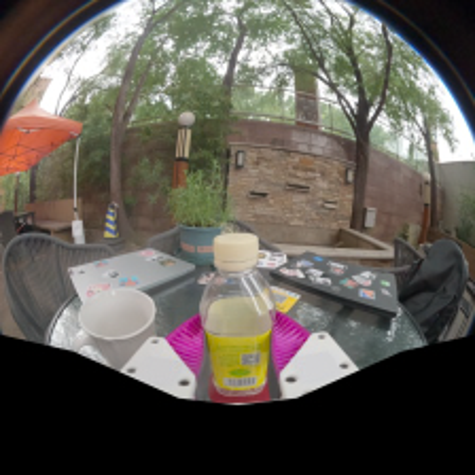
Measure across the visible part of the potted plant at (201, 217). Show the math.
Actual size ≈ 27.5 cm
Edges: (190, 172), (212, 260)
Size in the image = √((212 - 190)² + (260 - 172)²) = 91 px
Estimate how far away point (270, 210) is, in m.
3.341
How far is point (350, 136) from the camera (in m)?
2.988
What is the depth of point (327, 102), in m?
2.803
